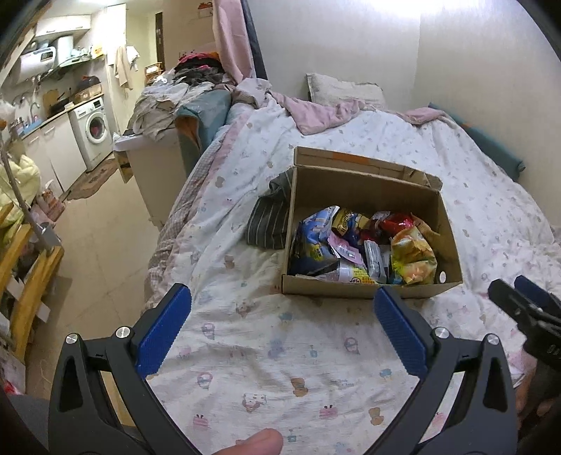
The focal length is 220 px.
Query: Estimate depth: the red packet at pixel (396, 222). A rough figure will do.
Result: 34 cm.
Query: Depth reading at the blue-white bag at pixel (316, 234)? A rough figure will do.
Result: 29 cm.
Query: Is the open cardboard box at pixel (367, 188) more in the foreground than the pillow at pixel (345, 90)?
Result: Yes.
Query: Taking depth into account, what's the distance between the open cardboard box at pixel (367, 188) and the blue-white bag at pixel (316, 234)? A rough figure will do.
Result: 15 cm.
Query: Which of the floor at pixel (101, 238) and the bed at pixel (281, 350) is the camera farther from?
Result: The floor.
